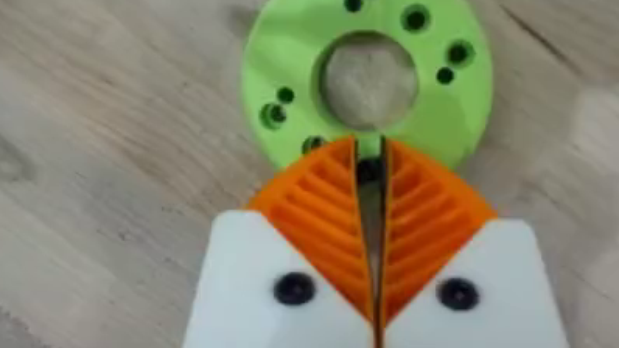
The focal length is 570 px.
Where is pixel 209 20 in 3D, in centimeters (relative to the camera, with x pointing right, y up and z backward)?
(-3.9, 6.1, -22.9)

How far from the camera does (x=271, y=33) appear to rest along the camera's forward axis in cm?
20.5

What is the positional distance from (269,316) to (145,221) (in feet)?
0.409

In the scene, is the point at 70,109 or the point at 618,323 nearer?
the point at 618,323

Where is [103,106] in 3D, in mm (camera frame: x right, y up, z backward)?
(-84, 28, -242)

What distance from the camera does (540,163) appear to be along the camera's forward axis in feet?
0.697

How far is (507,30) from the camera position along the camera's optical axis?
0.682ft

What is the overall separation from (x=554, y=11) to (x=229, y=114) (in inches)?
5.20

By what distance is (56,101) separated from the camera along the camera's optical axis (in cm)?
24.5

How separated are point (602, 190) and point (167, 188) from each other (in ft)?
0.570

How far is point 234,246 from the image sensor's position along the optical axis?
0.157 meters

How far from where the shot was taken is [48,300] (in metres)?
0.259

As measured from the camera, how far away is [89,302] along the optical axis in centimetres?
25.6

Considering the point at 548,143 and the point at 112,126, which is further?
the point at 112,126

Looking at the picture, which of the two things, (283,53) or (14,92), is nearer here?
(283,53)

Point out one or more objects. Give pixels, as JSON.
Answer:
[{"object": "lime-green holed plastic ring", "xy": [364, 56]}]

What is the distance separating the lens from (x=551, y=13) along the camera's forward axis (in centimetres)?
20.4

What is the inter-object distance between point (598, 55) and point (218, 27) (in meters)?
0.147
